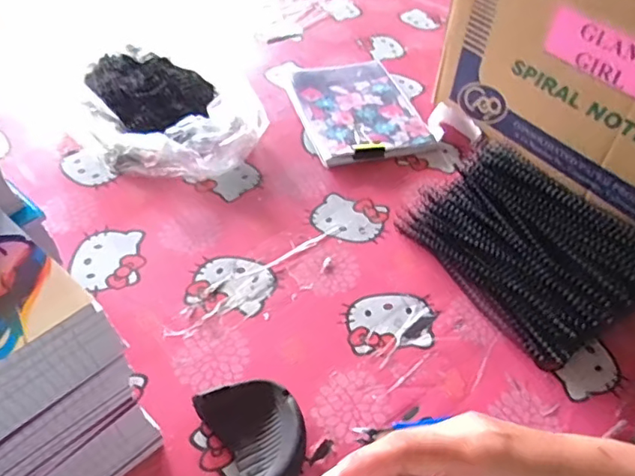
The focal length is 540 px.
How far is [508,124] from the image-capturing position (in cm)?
68.4

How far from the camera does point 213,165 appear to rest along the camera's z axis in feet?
2.123

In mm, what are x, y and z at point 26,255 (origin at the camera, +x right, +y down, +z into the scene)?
(-182, 11, 346)

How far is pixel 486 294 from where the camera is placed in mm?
531

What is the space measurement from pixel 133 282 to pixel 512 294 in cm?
36.8

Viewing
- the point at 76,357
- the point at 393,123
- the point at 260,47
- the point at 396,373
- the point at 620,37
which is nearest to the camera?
the point at 76,357

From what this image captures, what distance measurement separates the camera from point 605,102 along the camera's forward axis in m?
0.568

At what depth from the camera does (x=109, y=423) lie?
381 mm

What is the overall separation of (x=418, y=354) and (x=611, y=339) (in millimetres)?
188

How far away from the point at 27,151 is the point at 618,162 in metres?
0.680

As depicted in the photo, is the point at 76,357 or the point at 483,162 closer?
the point at 76,357

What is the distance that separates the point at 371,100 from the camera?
772mm

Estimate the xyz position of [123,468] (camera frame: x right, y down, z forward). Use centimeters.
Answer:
(-14.7, 17.6, 41.0)

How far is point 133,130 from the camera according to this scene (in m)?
0.676

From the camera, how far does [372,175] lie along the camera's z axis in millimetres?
672

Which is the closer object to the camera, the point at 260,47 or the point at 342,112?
the point at 342,112

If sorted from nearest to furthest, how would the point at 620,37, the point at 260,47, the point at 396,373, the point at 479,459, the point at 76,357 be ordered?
the point at 479,459, the point at 76,357, the point at 396,373, the point at 620,37, the point at 260,47

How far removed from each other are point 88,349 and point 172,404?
5.55 inches

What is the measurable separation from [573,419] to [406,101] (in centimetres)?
47.5

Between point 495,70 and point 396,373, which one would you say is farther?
point 495,70

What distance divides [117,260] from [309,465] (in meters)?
0.286

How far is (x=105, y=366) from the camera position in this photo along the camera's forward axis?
34.5 cm

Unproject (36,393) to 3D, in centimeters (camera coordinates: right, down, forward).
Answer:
(-16.1, 9.0, 31.2)
